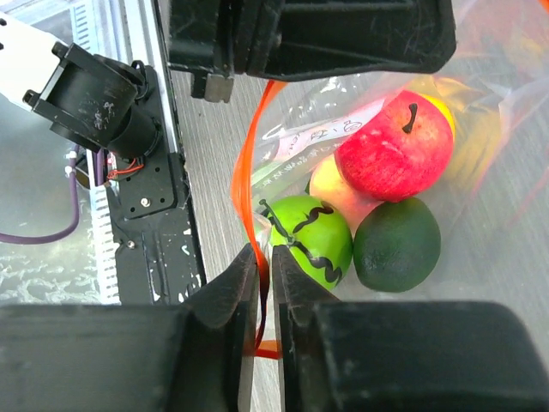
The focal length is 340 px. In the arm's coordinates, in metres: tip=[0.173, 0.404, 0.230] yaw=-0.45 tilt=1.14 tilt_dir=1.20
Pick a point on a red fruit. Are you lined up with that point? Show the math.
Red fruit: at (395, 158)
Where the gripper would land if lowered straight down: (306, 278)
Gap right in the image ~ 0.075 m
Gap up in the image ~ 0.071 m
Image right, in the arm's axes = (cos(yaw), sin(yaw)) = (cos(-0.45), sin(-0.45)) = (0.900, -0.435)
Image up, in the arm's axes = (-sin(yaw), cos(yaw)) = (0.435, 0.900)
Move = gap right * image right + gap up * image up = 0.075 * (0.900, -0.435) + 0.071 * (0.435, 0.900) = (0.098, 0.031) m
Goal = tip + move = (0.173, 0.404) + (0.098, 0.031) = (0.271, 0.435) m
Length of the move = sqrt(0.098**2 + 0.031**2) = 0.103 m
Lined up (within 0.02 m)? 0.103 >= 0.02, so no
